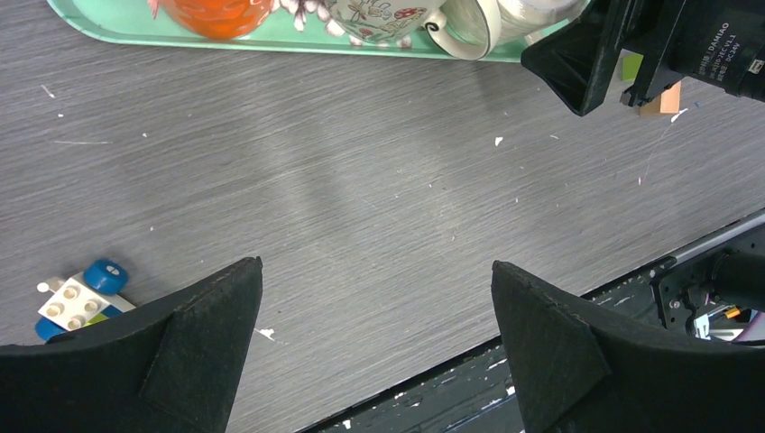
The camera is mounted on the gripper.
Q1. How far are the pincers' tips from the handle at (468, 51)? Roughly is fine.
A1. 255 millimetres.

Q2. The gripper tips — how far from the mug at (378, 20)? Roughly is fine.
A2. 217 millimetres.

